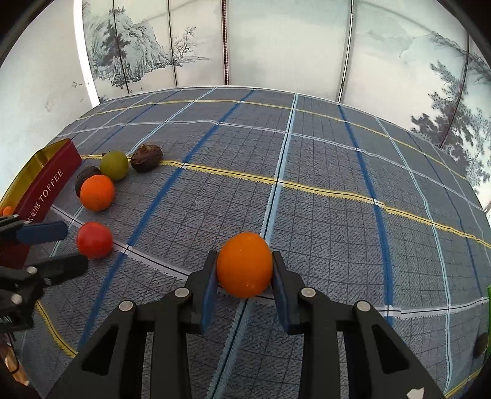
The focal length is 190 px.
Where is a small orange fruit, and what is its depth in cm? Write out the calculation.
Location: (245, 265)
Opposite edges: (215, 265), (273, 265)
Apparent span = 273 − 215 = 58 px
Physical span ≈ 3.2 cm
Depth = focal length × physical span / apparent span = 190 × 3.2 / 58 = 10.5 cm
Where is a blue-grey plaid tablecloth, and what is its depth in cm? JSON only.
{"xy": [322, 190], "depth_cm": 17.2}
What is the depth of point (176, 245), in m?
0.136
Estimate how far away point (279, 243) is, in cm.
13.7
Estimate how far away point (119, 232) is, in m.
0.141
